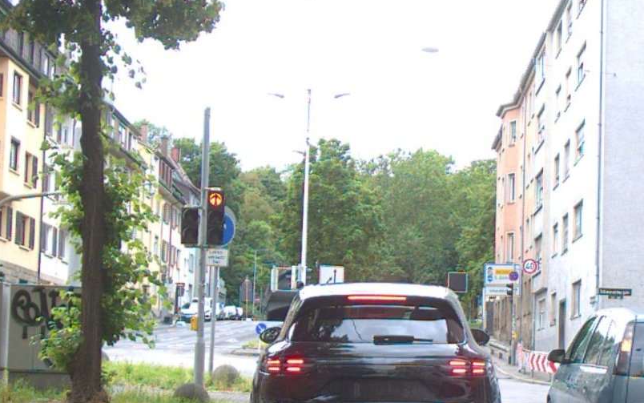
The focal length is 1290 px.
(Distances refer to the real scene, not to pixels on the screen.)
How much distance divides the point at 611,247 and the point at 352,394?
32.3 meters

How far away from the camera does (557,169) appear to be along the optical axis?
5368 centimetres

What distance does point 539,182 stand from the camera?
58.6m

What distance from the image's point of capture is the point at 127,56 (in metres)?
14.6

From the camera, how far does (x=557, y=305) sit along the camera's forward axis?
52873 mm

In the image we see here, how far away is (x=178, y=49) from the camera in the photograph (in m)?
16.4

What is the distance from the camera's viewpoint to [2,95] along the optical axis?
2390 inches

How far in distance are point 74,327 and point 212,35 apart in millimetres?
3789

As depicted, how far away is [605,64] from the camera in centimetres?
4119

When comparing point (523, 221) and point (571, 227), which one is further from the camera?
point (523, 221)

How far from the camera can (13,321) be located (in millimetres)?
17172

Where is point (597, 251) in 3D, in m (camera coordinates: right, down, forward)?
(8.87, 1.54, 41.23)

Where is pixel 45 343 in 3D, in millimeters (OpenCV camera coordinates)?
(-3612, 1769, 17082)

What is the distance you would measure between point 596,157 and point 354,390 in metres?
34.2

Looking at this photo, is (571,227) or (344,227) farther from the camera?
(344,227)

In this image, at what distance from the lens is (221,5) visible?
16521mm

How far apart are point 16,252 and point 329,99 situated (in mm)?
20101

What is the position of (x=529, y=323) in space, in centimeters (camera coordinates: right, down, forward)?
(997, 554, 6133)

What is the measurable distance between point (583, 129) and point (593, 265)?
594 cm

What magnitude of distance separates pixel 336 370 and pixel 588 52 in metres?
37.3
